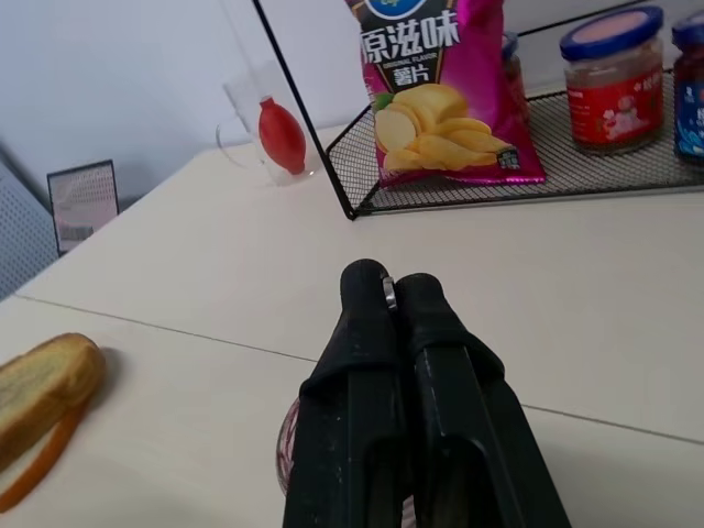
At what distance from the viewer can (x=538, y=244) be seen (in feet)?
0.876

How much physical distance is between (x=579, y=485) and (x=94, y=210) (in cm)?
105.7

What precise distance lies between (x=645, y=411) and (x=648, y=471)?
2.4 centimetres

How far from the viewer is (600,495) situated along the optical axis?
0.151 m

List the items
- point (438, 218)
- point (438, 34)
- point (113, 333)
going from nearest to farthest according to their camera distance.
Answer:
point (438, 34) → point (438, 218) → point (113, 333)

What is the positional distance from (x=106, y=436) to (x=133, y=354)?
0.260 feet

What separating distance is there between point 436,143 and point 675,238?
0.524ft

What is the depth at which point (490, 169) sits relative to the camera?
324mm

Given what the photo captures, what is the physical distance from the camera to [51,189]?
1.074 metres

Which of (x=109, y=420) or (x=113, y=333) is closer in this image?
(x=109, y=420)

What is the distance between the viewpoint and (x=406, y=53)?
0.958 ft

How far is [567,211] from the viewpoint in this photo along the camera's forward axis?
281 millimetres

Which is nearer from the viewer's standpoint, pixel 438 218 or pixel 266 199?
pixel 438 218

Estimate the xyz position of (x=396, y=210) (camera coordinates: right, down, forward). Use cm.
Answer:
(4.2, -4.4, 36.4)

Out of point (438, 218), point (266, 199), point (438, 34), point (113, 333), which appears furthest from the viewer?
point (266, 199)

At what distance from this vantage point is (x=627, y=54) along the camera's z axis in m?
0.268

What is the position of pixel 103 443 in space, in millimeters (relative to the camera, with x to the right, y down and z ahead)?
(-154, 115, 271)

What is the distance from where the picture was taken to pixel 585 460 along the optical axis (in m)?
0.162

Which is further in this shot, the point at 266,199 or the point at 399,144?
the point at 266,199

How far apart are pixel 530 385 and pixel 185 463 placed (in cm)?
18.4

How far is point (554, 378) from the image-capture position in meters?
0.193

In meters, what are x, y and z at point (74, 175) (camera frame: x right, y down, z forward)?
(-0.633, -0.203, 0.991)

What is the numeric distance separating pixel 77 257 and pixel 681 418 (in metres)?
0.674
